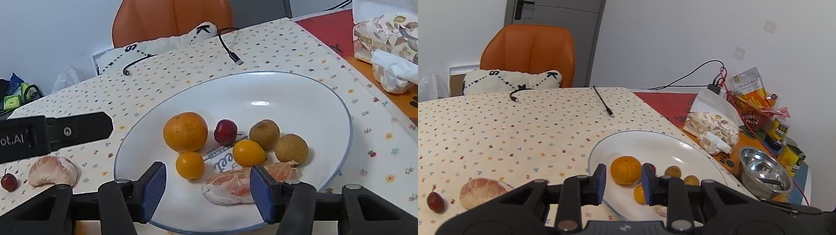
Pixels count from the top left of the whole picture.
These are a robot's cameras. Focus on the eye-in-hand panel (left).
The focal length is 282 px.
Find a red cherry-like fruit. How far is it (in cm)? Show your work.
Position in the image: (225, 131)
Endpoints: (222, 144), (229, 120)
Size in the image = sqrt((229 - 222)^2 + (144 - 120)^2) = 25 px
Real size: about 2.4 cm
Depth = focal length * real size / size in the image = 282 * 2.4 / 25 = 27.1 cm
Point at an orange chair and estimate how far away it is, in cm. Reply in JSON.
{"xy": [172, 4], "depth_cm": 98.8}
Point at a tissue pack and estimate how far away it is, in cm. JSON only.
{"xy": [401, 41], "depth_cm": 27.1}
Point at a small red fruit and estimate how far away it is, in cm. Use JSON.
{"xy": [8, 181], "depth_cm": 30.0}
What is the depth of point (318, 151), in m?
0.21
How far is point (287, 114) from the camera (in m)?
0.27
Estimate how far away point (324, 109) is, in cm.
23.7
